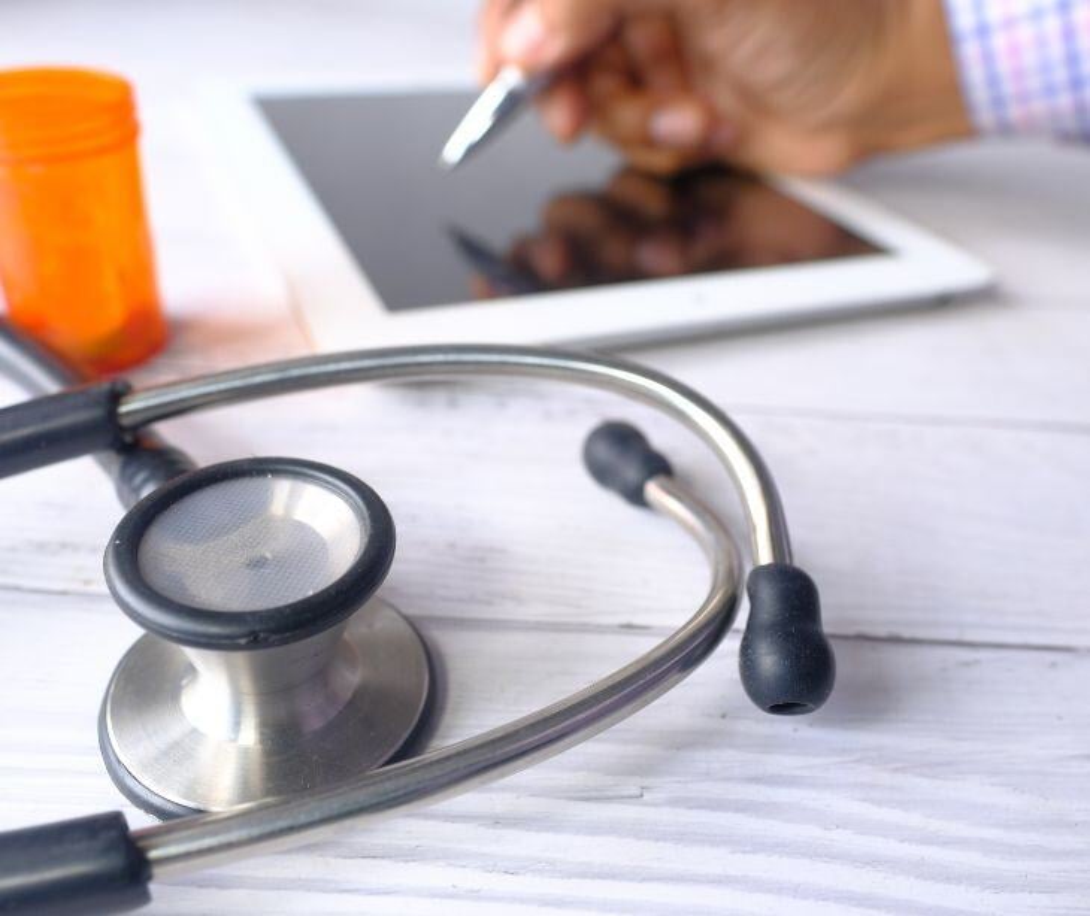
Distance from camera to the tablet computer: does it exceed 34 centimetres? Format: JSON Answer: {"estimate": true}
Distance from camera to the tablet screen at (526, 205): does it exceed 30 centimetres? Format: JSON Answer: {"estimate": true}
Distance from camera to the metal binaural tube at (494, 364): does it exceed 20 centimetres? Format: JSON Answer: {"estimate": true}
